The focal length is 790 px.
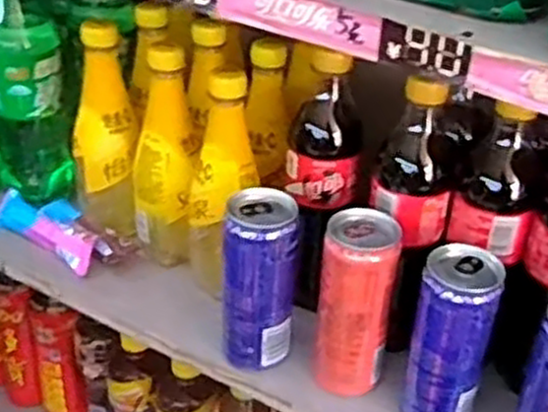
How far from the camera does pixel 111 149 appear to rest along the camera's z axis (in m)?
0.74

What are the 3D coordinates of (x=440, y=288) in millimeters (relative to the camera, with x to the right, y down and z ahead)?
(114, 56, 525)

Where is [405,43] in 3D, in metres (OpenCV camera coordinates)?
(0.074, -0.089, 0.434)

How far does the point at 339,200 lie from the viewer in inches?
25.47

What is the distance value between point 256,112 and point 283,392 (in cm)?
24.8

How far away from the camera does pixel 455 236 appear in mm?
589

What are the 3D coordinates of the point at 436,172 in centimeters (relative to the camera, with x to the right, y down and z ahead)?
(12.5, -2.4, 59.1)

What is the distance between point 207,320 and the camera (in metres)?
0.70

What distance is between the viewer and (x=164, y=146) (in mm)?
694

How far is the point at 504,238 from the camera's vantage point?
57.7 centimetres

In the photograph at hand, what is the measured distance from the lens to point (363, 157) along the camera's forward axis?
0.63 meters

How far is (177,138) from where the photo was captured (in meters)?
0.69

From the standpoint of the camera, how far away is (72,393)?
0.94 meters
